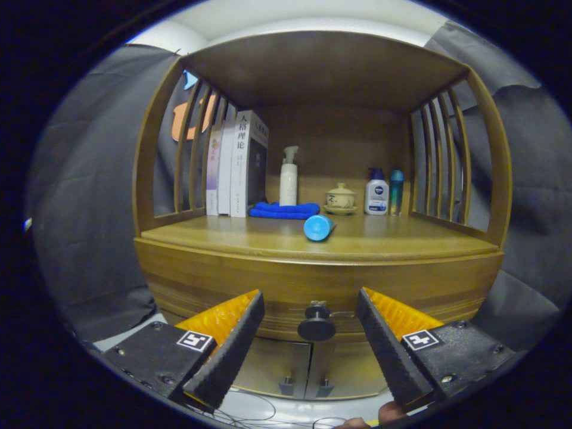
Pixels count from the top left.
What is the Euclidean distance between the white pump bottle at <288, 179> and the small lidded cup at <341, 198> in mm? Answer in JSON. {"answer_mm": 143}
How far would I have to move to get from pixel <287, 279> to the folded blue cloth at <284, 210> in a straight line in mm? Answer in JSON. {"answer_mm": 227}
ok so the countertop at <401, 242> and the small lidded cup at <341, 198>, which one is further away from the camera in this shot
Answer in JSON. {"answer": "small lidded cup"}
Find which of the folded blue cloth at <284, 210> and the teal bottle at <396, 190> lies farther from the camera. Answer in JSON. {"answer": "teal bottle"}
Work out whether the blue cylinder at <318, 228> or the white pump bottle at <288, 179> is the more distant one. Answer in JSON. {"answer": "white pump bottle"}
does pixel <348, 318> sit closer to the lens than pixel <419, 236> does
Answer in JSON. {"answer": true}
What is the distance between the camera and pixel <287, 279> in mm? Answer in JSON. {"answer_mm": 181}
